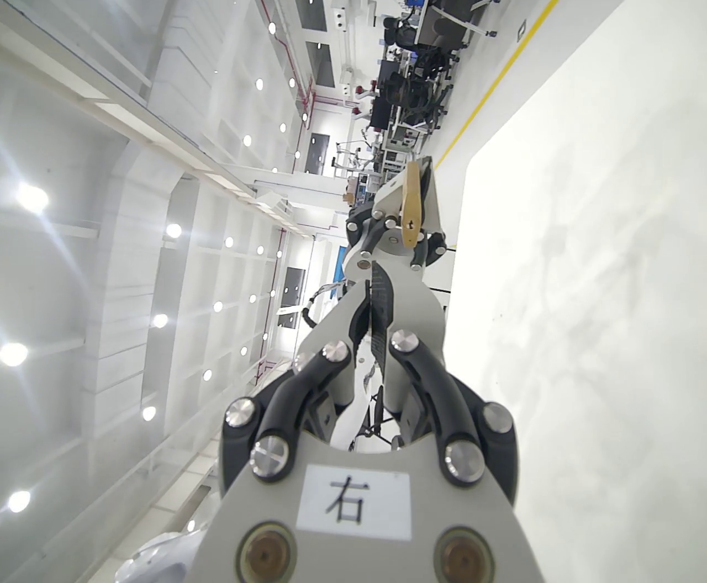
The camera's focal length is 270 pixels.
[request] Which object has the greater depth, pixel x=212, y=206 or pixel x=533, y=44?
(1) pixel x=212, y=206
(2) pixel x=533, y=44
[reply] (1) pixel x=212, y=206
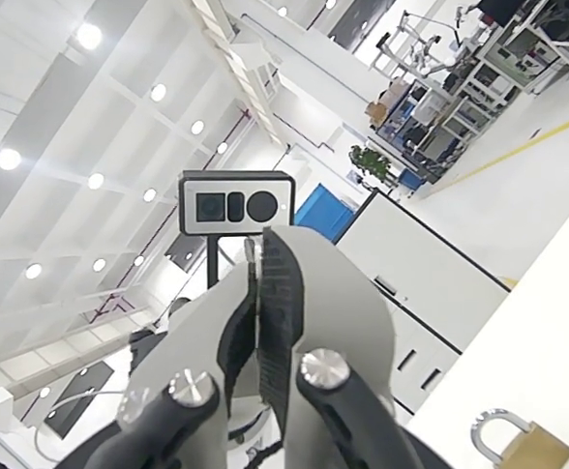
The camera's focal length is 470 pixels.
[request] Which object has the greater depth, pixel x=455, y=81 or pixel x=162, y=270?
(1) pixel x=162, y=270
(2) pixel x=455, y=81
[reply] (1) pixel x=162, y=270
